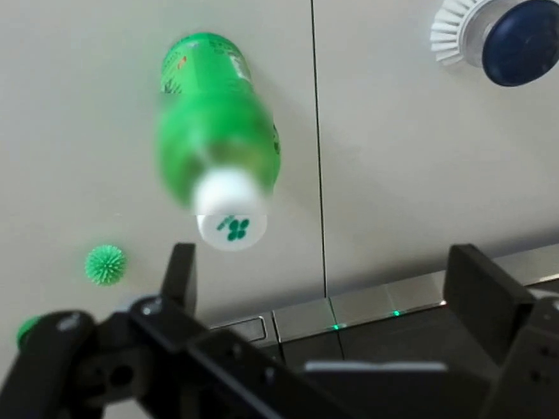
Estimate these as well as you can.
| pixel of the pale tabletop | (x=17, y=137) |
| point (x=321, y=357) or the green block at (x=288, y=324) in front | Not in the image. |
